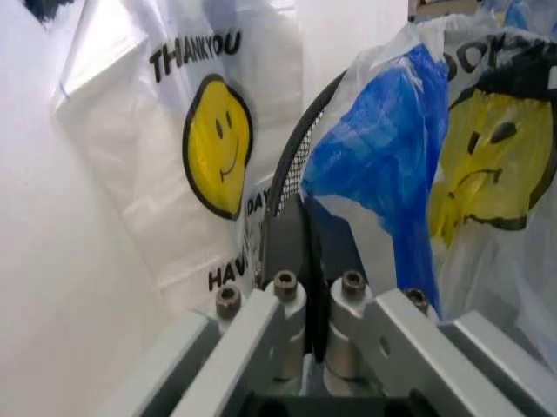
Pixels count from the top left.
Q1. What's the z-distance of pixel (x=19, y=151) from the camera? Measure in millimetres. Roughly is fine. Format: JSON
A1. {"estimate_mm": 244}

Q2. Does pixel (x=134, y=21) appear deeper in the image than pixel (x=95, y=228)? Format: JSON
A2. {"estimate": false}

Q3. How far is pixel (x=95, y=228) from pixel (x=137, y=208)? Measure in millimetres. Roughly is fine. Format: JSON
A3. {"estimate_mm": 52}

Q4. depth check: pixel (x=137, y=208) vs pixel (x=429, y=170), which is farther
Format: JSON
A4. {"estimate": "pixel (x=137, y=208)"}

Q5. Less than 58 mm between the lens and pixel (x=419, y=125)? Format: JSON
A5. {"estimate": false}

